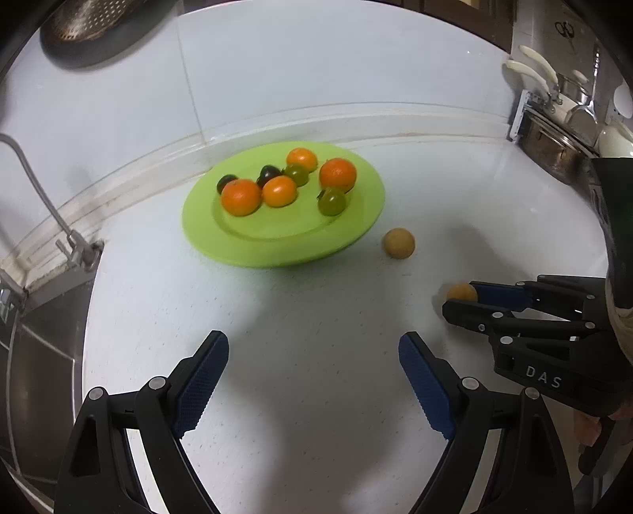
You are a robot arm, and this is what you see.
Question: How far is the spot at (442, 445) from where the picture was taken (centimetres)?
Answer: Around 11.1 centimetres

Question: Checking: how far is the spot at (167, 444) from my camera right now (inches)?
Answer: Around 1.7 inches

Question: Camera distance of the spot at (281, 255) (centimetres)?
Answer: Around 19.2 centimetres

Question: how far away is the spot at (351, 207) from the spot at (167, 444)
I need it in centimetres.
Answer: Around 22.7 centimetres

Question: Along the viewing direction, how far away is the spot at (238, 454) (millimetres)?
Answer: Around 117 millimetres

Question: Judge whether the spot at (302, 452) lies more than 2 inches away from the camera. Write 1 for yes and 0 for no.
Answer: 1

